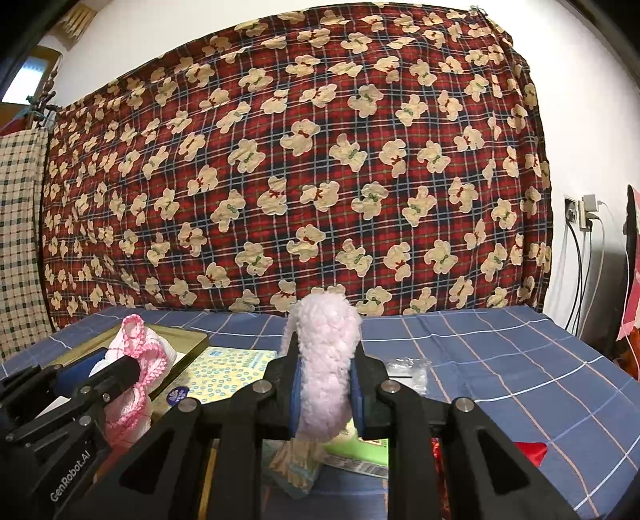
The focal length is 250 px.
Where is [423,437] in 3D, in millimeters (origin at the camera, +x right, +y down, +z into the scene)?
(27, 44, 52)

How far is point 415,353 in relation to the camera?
0.35 metres

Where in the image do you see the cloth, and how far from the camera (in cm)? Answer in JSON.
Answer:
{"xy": [154, 362], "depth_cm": 12.9}

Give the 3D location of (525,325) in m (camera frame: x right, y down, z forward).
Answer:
(0.419, 0.102, 0.373)

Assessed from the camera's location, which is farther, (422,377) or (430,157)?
(430,157)

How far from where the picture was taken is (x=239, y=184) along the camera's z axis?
43.6 cm

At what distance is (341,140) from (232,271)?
1.128ft

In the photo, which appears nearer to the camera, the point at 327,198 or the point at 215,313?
the point at 327,198

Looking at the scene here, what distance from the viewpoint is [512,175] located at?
42.0cm

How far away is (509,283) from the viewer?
0.48 m

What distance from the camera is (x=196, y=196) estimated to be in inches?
17.35

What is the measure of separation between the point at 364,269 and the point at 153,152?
1.865ft

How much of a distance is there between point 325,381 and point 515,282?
61.3 centimetres

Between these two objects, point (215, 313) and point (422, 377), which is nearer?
point (422, 377)

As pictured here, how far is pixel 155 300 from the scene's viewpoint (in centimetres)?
52.8

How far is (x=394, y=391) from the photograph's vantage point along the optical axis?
7.5 cm

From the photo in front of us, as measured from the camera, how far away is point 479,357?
11.97 inches

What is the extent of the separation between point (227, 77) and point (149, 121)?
0.24 m

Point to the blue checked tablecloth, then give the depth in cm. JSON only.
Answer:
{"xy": [500, 360], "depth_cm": 28.3}
